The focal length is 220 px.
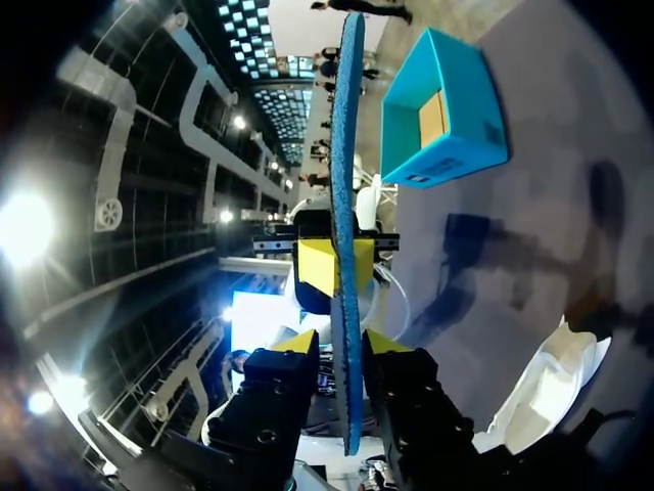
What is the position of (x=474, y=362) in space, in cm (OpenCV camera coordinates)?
(26.8, 22.3, 33.0)

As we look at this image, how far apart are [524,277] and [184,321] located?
622.8 cm

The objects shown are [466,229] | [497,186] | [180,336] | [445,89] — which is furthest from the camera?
[180,336]

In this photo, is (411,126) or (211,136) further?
(211,136)

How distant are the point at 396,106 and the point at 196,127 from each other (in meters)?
5.839

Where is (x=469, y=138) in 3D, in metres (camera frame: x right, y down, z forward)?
(0.197, -0.174, 0.255)

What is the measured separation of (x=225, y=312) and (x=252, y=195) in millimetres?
4029

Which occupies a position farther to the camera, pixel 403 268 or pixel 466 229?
pixel 403 268

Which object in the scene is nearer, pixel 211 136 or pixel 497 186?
pixel 497 186

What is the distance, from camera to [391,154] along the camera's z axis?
0.602 metres

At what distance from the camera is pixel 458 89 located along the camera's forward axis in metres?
0.243

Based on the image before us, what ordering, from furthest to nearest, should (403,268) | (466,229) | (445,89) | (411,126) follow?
(403,268) → (411,126) → (466,229) → (445,89)

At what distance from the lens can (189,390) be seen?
3.877 meters

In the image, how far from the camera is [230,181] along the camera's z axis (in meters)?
5.941

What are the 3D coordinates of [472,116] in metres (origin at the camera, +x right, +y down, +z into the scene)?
(0.214, -0.221, 0.251)

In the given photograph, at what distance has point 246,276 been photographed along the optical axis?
20.911 feet

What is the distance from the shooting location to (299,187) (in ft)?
22.206

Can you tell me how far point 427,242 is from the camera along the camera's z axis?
0.592 metres

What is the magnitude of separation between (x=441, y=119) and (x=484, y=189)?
0.890ft

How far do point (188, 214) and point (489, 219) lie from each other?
598.9 cm

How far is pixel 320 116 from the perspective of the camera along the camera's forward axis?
19.450 feet

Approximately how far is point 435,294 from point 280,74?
767.9 centimetres

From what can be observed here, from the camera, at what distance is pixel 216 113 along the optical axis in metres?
4.450
